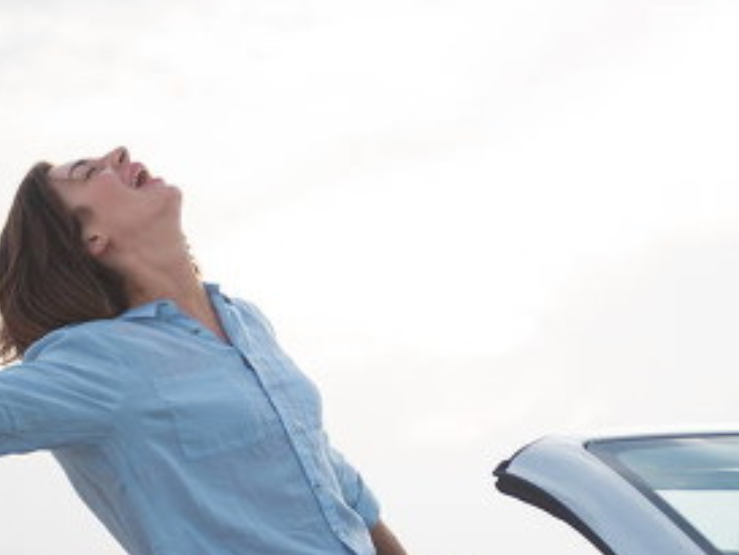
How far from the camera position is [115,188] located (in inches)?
168

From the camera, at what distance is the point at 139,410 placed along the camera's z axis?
12.0 feet

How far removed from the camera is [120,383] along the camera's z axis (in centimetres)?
366

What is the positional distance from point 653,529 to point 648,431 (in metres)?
0.36

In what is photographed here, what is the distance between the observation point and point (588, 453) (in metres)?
3.09

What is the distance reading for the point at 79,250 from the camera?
165 inches

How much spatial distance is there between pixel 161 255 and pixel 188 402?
21.7 inches

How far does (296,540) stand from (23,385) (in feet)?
1.83

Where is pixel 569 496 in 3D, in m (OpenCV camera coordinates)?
(0.28, 0.30, 3.00)

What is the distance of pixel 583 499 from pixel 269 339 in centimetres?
144

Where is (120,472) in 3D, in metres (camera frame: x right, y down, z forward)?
(-0.42, 0.33, 3.68)

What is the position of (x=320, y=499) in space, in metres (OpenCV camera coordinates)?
(-0.09, 0.39, 3.81)

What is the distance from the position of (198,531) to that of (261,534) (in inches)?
4.2

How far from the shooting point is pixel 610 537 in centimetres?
291

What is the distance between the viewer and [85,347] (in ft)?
12.2

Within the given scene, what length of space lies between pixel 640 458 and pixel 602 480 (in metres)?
0.11

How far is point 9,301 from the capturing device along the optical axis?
4183mm

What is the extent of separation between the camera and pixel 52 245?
13.8 ft
